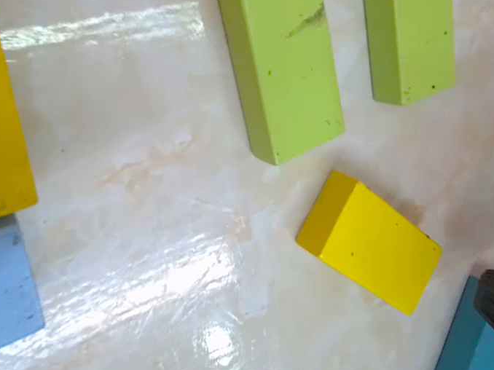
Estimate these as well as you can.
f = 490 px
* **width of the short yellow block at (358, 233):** 0.029 meters.
